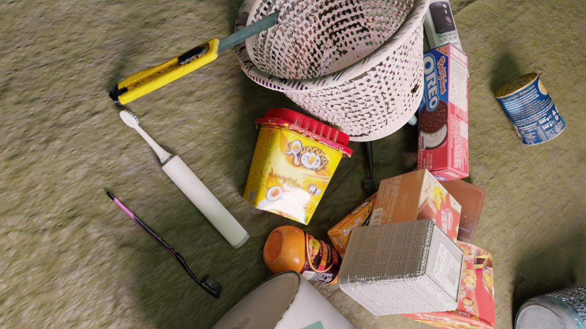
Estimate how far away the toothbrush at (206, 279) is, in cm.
51.4
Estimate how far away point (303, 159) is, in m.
0.485
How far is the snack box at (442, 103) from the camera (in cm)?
65.2
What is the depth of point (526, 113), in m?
0.716
